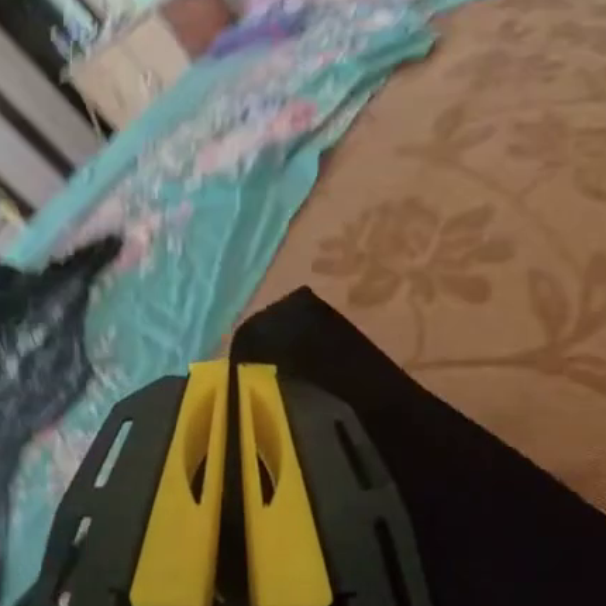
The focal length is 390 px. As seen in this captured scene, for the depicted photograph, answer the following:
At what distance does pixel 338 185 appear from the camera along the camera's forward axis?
1.592 feet

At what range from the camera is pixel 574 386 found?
24.3 cm

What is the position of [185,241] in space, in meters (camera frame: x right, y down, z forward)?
(-0.161, -0.088, 0.535)

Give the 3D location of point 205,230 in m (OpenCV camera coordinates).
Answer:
(-0.130, -0.101, 0.528)

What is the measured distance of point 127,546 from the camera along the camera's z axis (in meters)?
0.06

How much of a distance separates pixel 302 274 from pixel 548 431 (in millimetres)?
267

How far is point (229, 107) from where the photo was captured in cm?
84.4

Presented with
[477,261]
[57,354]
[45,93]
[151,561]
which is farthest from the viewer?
[45,93]

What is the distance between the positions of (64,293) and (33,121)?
2.90 meters

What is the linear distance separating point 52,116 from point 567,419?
3.49 m

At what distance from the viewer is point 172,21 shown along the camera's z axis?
4.337 ft

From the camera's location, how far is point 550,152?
1.295 ft

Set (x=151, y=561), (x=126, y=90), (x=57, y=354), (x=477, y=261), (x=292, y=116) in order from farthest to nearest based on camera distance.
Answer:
(x=126, y=90)
(x=292, y=116)
(x=57, y=354)
(x=477, y=261)
(x=151, y=561)

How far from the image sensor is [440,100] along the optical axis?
1.761ft

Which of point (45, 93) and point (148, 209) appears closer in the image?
point (148, 209)

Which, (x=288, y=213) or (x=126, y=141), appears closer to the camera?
(x=288, y=213)

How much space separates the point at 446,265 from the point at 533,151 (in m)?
0.20

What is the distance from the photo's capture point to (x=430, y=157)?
0.46 metres

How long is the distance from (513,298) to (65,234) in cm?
88.2

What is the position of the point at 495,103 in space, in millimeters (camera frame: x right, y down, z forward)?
(270, -276, 492)

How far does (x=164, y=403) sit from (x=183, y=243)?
0.47 m

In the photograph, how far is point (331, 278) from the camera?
0.39 m
